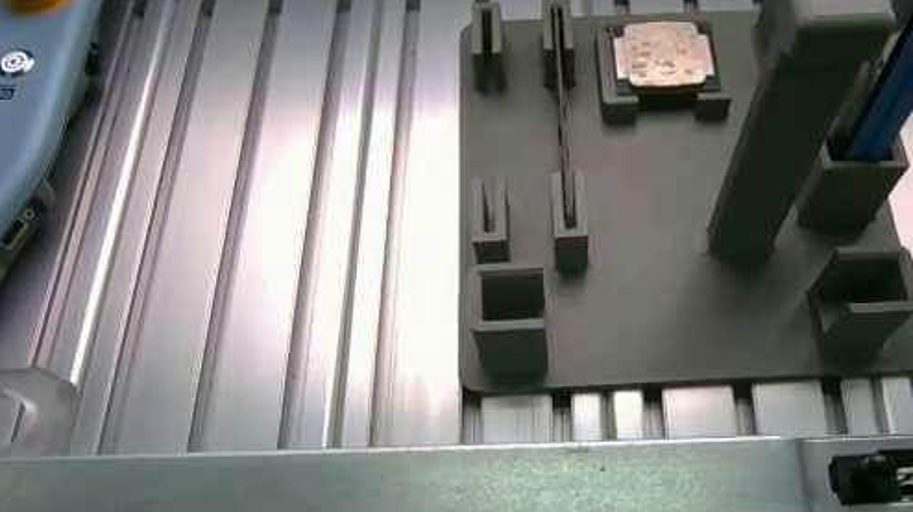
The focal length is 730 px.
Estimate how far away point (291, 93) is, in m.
0.401
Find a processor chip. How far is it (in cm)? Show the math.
Position in the image: (662, 52)
Edges: (614, 55), (710, 55)
Apparent span = 710 - 614 = 96 px
Real span ≈ 5.0 cm
Depth = focal length × real span / apparent span = 730 × 5.0 / 96 = 38.0 cm
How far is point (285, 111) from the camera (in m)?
0.396
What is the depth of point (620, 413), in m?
0.321
